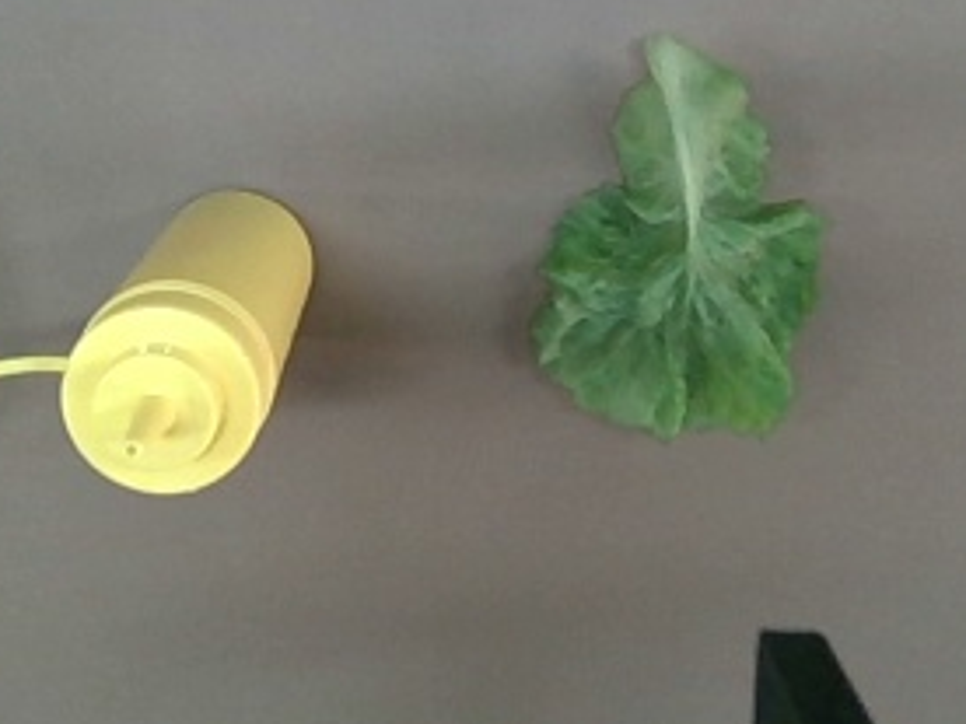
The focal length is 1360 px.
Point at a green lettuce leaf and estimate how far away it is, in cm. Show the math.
Position in the image: (680, 281)
Endpoints: (635, 424), (747, 89)
Size in the image = sqrt((747 - 635)^2 + (424 - 89)^2) = 353 px
Real size ≈ 14.9 cm
Depth = focal length * real size / size in the image = 1360 * 14.9 / 353 = 57.4 cm
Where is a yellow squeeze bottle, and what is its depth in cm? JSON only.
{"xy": [166, 372], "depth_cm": 39.9}
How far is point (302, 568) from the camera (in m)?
0.603
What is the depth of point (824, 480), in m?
0.591
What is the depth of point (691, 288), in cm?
55.4
